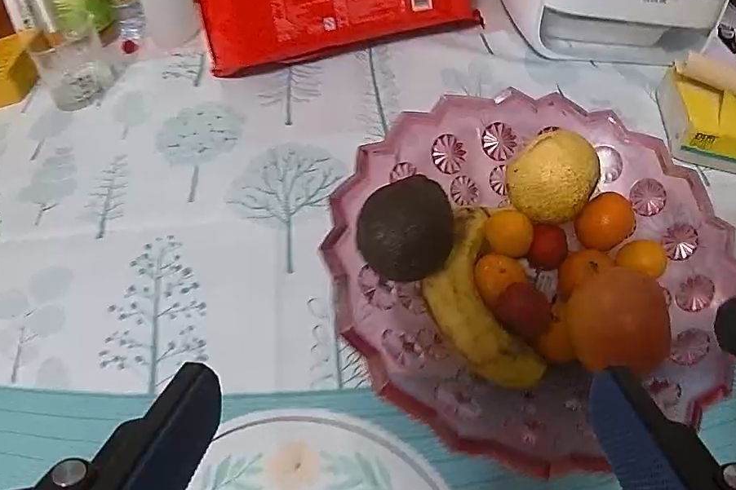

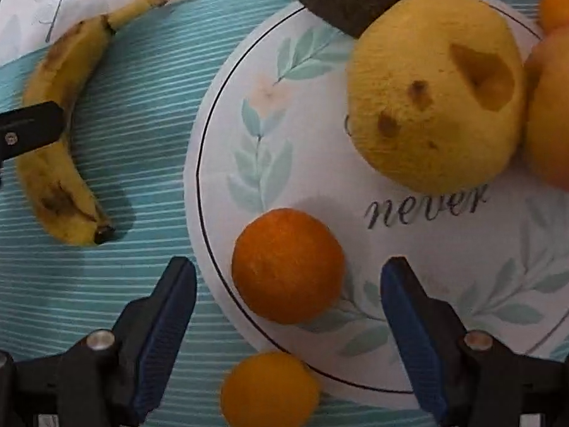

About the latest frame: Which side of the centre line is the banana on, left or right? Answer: Left.
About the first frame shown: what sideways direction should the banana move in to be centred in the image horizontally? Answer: Left.
